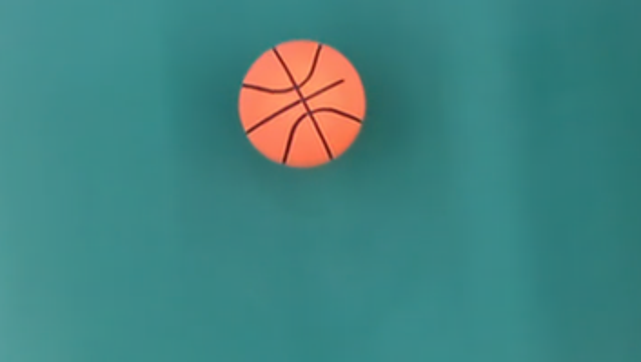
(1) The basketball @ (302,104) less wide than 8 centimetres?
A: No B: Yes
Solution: B
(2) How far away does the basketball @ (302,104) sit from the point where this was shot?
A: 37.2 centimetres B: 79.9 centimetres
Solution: A
